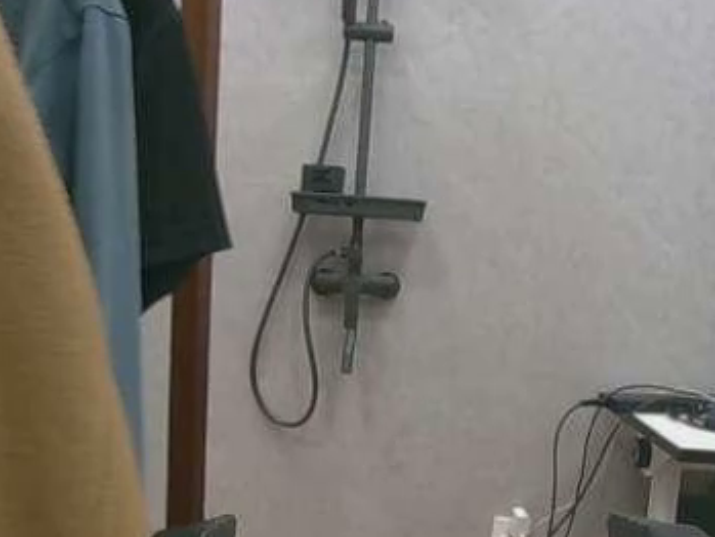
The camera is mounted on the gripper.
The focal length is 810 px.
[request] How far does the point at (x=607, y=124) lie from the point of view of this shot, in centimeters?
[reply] Somewhere near 179.7 centimeters.
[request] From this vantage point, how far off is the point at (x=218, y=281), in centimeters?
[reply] Looks like 183.8 centimeters.
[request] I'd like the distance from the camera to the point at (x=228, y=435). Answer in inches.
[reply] 72.6 inches or so.
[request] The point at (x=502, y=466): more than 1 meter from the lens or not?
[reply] Yes.
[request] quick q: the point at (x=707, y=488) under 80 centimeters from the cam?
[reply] No.
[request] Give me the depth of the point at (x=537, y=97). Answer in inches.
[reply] It's about 71.0 inches away.
